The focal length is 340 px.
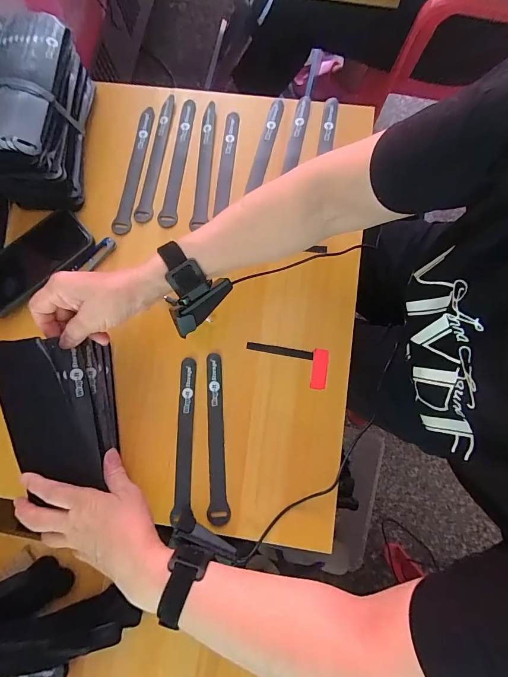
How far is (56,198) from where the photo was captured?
1.470ft

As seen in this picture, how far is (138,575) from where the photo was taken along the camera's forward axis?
1.001 feet

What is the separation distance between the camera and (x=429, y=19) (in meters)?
0.611

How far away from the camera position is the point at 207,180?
47.6 centimetres

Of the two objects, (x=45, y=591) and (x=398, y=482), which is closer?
(x=45, y=591)

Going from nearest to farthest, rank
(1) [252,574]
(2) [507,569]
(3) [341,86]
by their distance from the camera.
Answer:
1. (2) [507,569]
2. (1) [252,574]
3. (3) [341,86]

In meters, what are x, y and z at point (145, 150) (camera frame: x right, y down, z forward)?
(-0.157, -0.271, 0.487)

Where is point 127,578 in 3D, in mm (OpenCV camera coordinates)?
(-116, 220, 309)

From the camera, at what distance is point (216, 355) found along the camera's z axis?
16.89 inches

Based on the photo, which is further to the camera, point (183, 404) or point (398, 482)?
point (398, 482)

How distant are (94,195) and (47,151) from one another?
130 mm

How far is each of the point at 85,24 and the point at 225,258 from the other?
30.26 inches

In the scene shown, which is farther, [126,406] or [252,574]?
[126,406]

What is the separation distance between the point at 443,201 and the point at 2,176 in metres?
0.524

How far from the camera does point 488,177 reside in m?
0.340

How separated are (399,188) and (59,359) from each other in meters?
0.399

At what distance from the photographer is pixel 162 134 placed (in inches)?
19.59

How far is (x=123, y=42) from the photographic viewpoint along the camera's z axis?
3.354 feet

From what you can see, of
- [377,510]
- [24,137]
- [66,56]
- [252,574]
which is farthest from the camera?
[377,510]

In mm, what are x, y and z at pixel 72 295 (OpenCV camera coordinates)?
(-176, -42, 326)

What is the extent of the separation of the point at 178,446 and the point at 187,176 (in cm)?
36.7

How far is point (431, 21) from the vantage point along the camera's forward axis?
613mm

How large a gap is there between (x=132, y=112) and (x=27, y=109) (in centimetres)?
17.7
